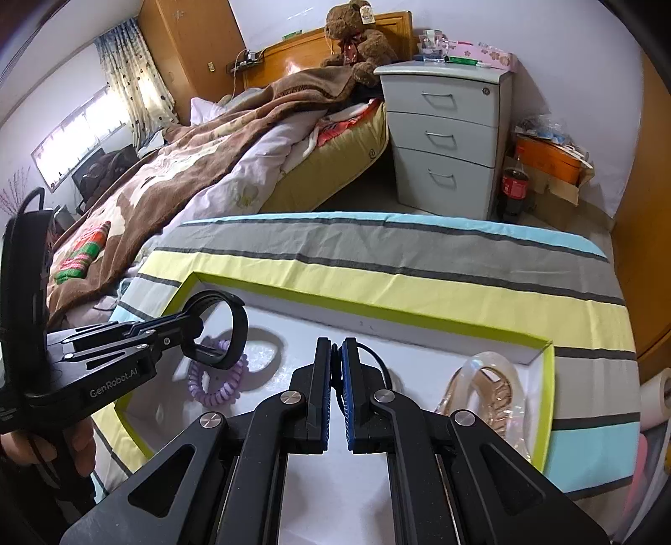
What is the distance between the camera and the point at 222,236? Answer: around 29.0 centimeters
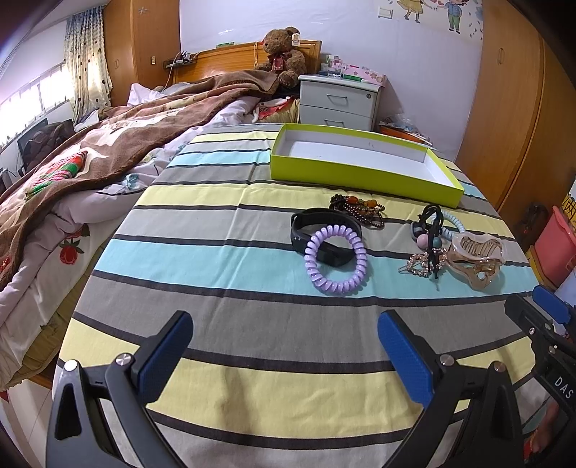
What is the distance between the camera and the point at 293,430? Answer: around 9.6 centimeters
